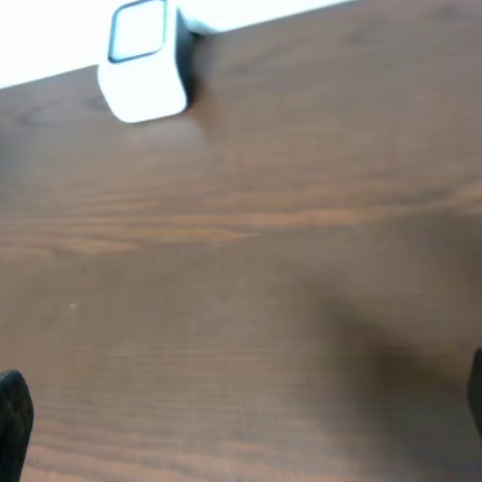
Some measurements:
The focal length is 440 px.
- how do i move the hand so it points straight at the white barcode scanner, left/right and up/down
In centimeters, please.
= left: 9.3 / up: 4.7
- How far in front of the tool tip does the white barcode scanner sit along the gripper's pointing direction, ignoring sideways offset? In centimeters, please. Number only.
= 39.8
